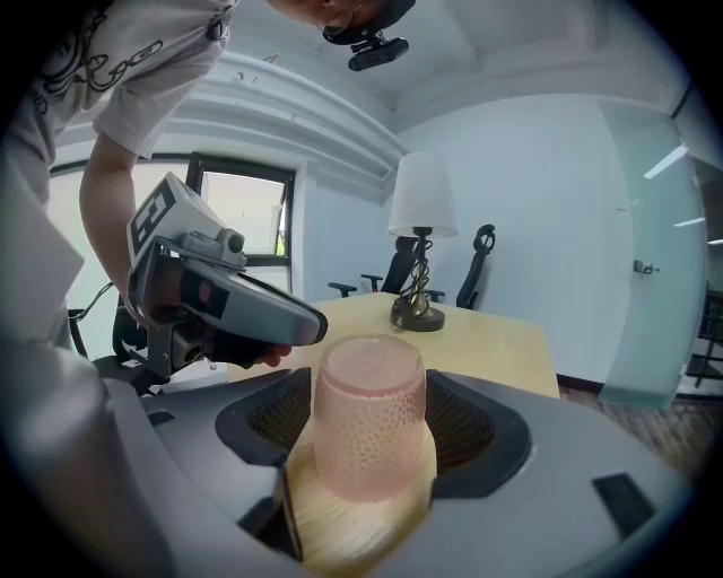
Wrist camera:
dist the cup at (x=369, y=416) to the spot at (x=228, y=358)? Answer in a sentence.
=> My estimate is 12.1 cm.
Which of the cup at (x=369, y=416) and the spot at (x=210, y=235) is at the front, depth-wise? Answer in a sentence.
=> Pretty sure it's the cup at (x=369, y=416).
What's the distance to the spot at (x=228, y=358) from the camera position? Answer in a sentence.
=> It's roughly 11.2 cm from the lens.
How far is the spot at (x=402, y=137) from the spot at (x=363, y=139)? Tell me briefly.
=> Estimated: 70.0 cm.
Is the spot at (x=363, y=139) nearer to the point the photo was taken from than the spot at (x=463, y=353)? (Y/N)
=> N
How far do you reckon the spot at (x=210, y=235) is from the spot at (x=463, y=353)? Tell me briefly.
=> Roughly 36.4 cm.
How far off is the spot at (x=277, y=393) from the spot at (x=348, y=208)? Tell me briefly.
=> ~178.7 cm
